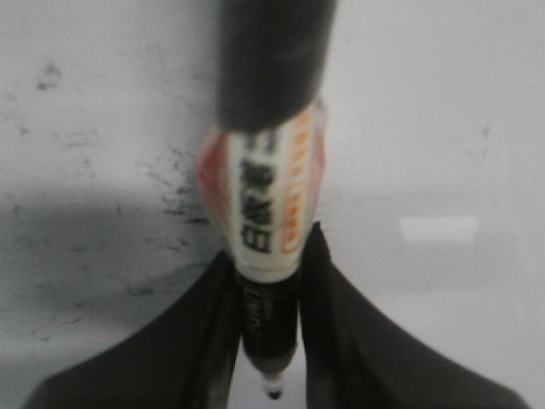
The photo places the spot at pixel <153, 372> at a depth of 6.4 cm.
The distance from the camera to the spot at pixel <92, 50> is 9.2 cm.
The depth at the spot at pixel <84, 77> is 9.5 cm.
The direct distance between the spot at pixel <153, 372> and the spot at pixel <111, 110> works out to 6.1 cm.
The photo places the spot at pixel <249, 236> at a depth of 9.1 cm.
